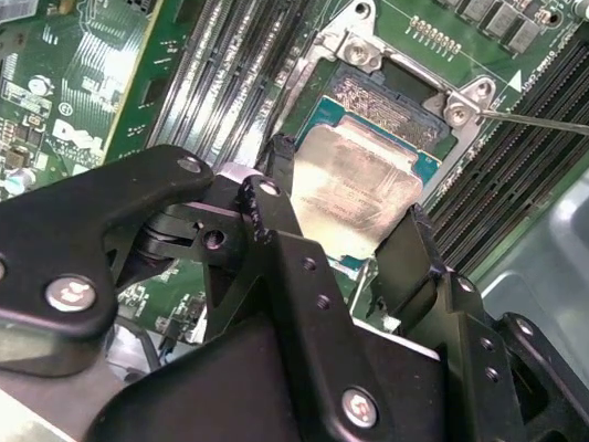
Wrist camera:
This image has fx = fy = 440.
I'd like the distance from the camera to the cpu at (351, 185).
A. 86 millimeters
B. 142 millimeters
B.
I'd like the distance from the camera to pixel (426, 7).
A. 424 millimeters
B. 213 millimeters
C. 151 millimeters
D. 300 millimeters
C.
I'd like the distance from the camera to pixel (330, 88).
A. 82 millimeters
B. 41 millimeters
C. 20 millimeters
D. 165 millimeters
D.
